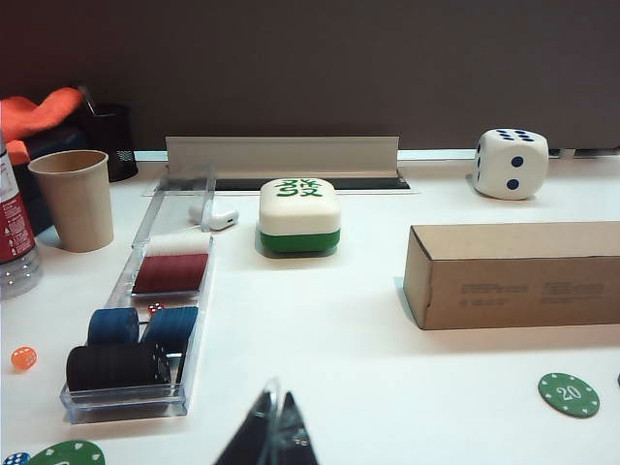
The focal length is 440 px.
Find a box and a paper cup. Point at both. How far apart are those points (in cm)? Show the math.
Box: at (535, 273), depth ~ 35.0 cm
Paper cup: at (72, 178), depth ~ 43.8 cm
Difference in the image plane ~ 42.4 cm
Depth difference = 43.8 - 35.0 = 8.8 cm
Straight-line distance = sqrt(difference in the image plane**2 + depth difference**2) = sqrt(42.4**2 + 8.8**2) = 43.3 cm
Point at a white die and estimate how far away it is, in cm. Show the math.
Location: (511, 165)
Opposite edges: (507, 198), (515, 130)
Span in pixels = sqrt((515 - 507)**2 + (198 - 130)**2) = 68 px
True span ~ 9.8 cm
Depth = focal length * true span / span in pixels = 440 * 9.8 / 68 = 63.4 cm
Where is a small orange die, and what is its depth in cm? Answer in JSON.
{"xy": [24, 356], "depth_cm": 32.2}
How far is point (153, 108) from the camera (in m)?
0.692
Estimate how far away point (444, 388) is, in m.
0.310
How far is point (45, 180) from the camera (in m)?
0.434
